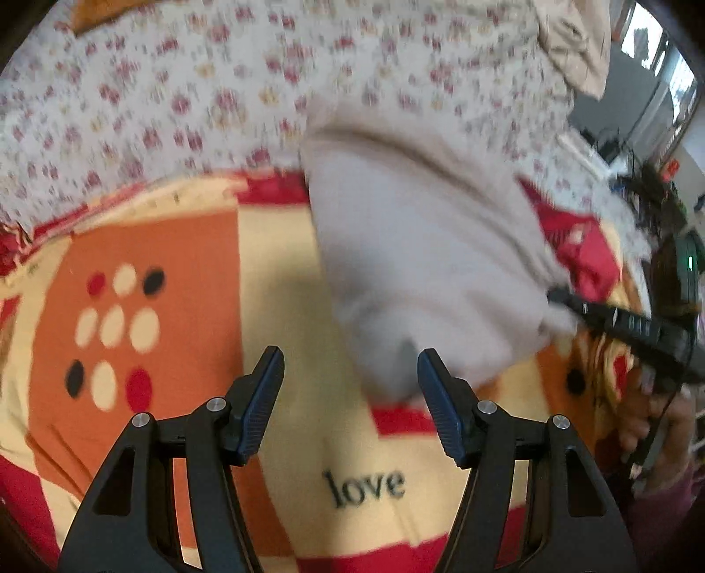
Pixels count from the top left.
Find the difference in distance from the camera, point column 186, row 184 versus point column 136, row 392.
a: 7.6 centimeters
b: 14.0 centimeters
c: 25.8 centimeters
d: 4.1 centimeters
b
Please tell me the depth of point column 550, row 349 as seen from the camera.
a: 11.9 centimeters
b: 23.6 centimeters
b
What's the depth to point column 246, row 323?
a: 20.4 centimeters
b: 42.9 centimeters
a
What depth does the camera see point column 154, row 146 at?
a: 7.6 centimeters
b: 13.8 centimeters
c: 25.1 centimeters
d: 4.1 centimeters
c
Point column 209, row 373 further away than point column 220, row 180?
a: No
b: Yes
a
